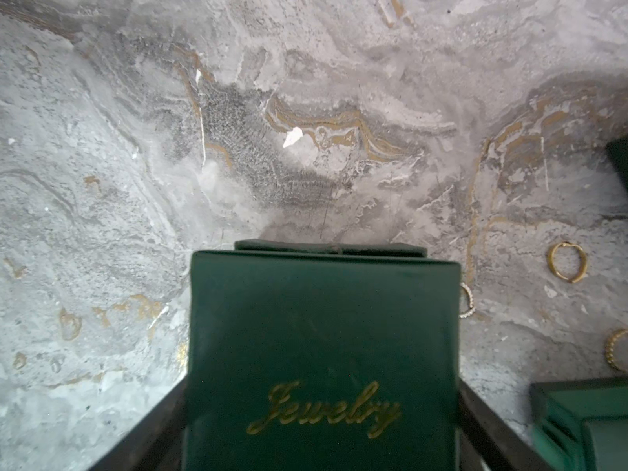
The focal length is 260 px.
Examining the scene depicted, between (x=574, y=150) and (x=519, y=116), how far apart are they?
0.034 metres

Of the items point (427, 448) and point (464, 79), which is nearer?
point (427, 448)

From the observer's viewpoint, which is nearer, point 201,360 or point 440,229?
point 201,360

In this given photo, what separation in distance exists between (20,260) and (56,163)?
5.4 centimetres

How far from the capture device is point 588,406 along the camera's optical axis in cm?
11.1

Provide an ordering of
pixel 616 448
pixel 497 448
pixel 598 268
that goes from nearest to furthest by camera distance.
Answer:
pixel 497 448
pixel 616 448
pixel 598 268

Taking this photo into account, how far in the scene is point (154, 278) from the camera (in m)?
0.148

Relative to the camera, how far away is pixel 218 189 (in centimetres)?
14.8

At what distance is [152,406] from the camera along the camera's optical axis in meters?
0.147

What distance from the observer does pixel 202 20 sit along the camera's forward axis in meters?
0.150

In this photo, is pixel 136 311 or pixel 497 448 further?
pixel 136 311

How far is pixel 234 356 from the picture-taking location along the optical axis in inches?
2.87

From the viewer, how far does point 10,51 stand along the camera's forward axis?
0.155 m

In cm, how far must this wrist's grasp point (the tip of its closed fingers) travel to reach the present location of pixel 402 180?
10.2

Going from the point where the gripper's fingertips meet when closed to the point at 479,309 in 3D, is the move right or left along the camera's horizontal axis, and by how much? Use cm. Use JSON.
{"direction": "right", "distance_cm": 8.6}

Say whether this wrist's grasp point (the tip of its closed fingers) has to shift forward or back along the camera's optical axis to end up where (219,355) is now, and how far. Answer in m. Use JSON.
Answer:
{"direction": "back", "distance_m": 0.023}

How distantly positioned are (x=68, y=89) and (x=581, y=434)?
0.296 m

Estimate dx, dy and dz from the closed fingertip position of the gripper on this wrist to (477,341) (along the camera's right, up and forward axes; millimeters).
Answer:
(85, -4, 44)

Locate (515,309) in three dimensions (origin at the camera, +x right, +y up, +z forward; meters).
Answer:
(0.109, -0.037, 0.139)

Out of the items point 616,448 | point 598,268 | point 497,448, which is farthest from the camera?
point 598,268

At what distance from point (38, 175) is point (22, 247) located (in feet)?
0.126

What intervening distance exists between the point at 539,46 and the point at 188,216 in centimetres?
21.4

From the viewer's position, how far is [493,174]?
141mm

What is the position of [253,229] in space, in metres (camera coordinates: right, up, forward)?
(-0.033, 0.003, 0.146)

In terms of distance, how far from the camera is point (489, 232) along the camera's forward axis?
0.140 meters

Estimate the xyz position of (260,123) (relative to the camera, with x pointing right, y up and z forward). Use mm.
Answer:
(-30, 58, 147)

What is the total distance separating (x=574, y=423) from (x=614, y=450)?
1.2 cm
